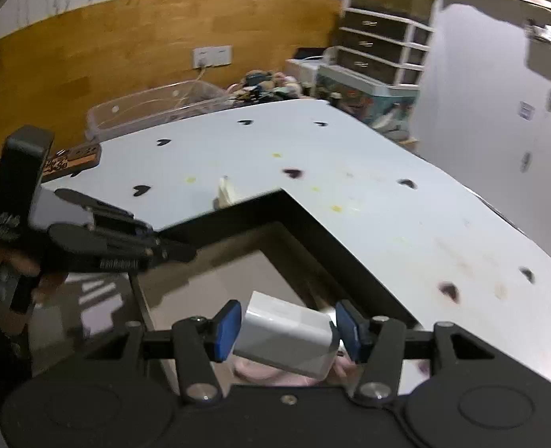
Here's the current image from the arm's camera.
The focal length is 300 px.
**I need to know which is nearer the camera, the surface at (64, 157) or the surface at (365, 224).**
The surface at (365, 224).

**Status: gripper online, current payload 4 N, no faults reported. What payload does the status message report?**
The status message reports a payload of 4 N.

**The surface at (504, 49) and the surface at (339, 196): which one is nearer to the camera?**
The surface at (339, 196).

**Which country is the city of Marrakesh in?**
Morocco

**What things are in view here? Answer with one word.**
Box

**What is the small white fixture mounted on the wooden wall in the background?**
A power outlet

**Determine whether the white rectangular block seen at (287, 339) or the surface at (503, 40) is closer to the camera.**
The white rectangular block seen at (287, 339).

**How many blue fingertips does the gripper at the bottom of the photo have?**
Two

